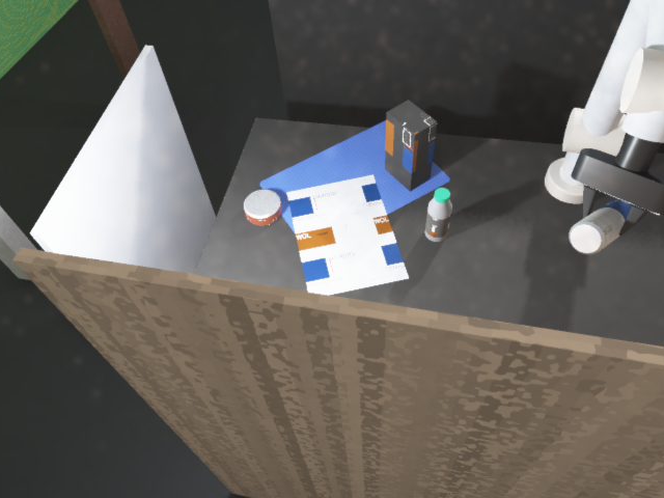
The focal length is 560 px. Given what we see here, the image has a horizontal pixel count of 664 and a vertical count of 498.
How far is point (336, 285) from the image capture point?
1178 millimetres

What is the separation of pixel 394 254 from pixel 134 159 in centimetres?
67.5

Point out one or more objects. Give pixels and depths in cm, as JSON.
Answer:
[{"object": "bottle", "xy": [439, 216], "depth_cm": 115.5}, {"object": "can", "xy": [599, 227], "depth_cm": 86.1}]

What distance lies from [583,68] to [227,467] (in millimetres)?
1382

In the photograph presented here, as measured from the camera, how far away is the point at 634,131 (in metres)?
0.82

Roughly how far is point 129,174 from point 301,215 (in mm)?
436

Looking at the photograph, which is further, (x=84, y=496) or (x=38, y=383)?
(x=38, y=383)

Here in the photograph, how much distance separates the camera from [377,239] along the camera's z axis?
1.24m

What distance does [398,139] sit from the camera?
1.23 metres

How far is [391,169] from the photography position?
4.352 ft

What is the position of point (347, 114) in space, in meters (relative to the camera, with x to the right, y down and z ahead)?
(0.047, -0.421, 1.770)

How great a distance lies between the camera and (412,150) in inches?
47.42

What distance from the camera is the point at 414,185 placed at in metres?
1.30

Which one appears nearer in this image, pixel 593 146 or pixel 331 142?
pixel 593 146

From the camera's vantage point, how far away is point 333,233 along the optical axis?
1.25 meters

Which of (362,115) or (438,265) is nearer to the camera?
(438,265)

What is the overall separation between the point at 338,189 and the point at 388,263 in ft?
0.77

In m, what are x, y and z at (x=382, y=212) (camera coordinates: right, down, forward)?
(0.113, -0.083, 1.282)
